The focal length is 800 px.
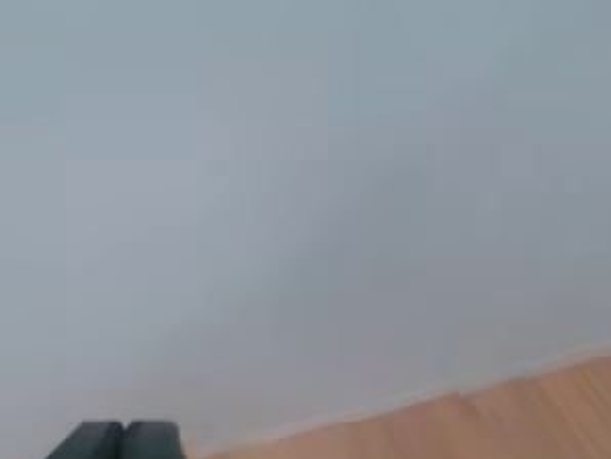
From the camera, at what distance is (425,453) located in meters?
0.470

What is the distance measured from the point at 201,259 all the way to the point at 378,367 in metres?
0.149

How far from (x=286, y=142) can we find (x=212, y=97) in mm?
40

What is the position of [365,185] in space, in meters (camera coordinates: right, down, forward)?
(0.025, -0.019, 0.351)

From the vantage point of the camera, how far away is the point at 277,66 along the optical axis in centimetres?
29.5

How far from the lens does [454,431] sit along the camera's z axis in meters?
0.480

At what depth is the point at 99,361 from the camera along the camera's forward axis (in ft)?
1.258

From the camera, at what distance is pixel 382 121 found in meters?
0.329

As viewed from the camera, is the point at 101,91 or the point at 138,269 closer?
the point at 101,91

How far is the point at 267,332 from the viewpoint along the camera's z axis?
405 mm

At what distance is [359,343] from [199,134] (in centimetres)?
17.6

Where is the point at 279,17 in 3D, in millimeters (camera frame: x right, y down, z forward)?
(-10, -74, 282)

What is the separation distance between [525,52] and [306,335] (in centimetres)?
17.5

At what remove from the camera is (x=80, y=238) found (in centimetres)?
32.4

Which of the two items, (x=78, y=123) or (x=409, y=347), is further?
(x=409, y=347)

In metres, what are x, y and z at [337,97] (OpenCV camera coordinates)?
(0.011, -0.051, 0.313)

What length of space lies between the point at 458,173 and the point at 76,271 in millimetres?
172

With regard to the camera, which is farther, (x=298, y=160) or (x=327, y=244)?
(x=327, y=244)

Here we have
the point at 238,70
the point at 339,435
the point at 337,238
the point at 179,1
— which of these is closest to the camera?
the point at 179,1

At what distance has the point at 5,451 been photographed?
41.6 centimetres

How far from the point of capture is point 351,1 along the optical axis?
286mm

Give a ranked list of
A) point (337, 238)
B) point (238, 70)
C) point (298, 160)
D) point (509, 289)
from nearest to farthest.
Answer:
point (238, 70), point (298, 160), point (337, 238), point (509, 289)

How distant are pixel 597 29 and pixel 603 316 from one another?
0.686 feet
